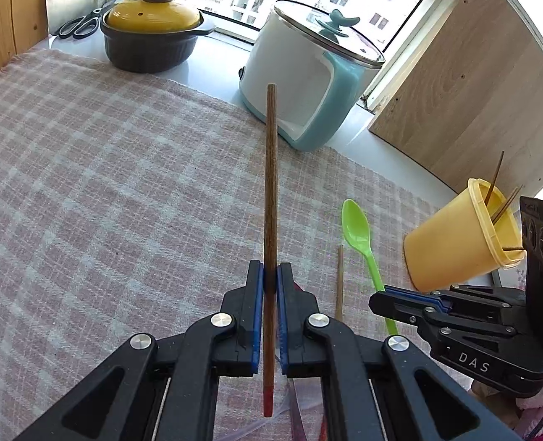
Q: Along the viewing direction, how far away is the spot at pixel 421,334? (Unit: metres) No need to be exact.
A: 0.13 metres.
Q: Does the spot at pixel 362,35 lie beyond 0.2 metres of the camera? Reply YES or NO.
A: YES.
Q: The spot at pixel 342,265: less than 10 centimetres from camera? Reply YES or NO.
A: NO.
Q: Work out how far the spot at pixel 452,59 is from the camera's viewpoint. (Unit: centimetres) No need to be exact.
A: 30 centimetres.
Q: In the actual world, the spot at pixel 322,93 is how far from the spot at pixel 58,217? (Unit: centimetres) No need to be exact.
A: 30 centimetres.
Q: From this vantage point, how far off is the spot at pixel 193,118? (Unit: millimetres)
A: 297 millimetres.
